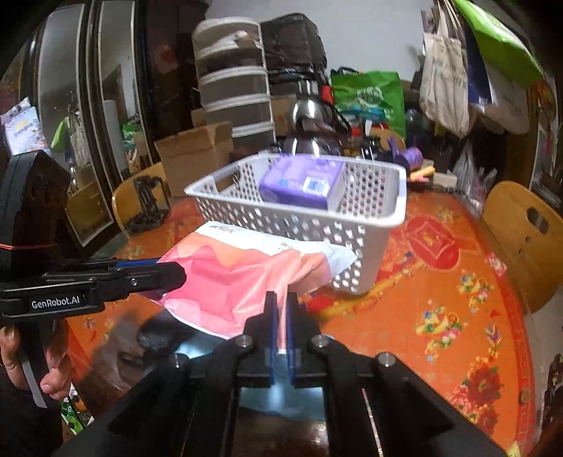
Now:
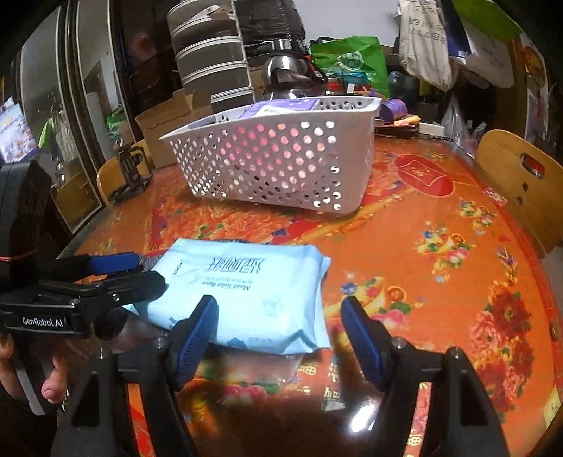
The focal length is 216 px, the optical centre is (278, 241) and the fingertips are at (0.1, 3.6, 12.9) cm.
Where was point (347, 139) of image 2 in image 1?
[373, 244]
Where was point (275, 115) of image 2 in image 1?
[311, 212]
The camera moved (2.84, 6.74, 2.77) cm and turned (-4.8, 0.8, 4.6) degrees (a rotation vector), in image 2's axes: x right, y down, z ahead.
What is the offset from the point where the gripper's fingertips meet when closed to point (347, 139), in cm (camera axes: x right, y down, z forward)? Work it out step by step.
Same point in image 1: (373, 244)
Lens distortion: too large to triangulate
Estimated depth: about 16.7 cm
Right of the camera: about 6.0 cm
Down from the camera: about -9.0 cm
Offset = (right, down, depth) - fingertips = (6.0, -9.0, 16.7) - (0.1, 3.6, 12.9) = (5.9, -12.6, 3.8) cm
Would the fingertips close on that exact spot? no
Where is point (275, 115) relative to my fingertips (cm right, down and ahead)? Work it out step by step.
Same point in image 1: (311, 212)
Lens distortion: too large to triangulate
Estimated depth: about 17.2 cm
Right of the camera: about -0.3 cm
Down from the camera: about -11.4 cm
Offset = (right, down, depth) - fingertips = (-0.3, -11.4, 17.2) - (0.1, 3.6, 12.9) = (-0.4, -15.0, 4.3) cm
Would the fingertips close on that exact spot? no
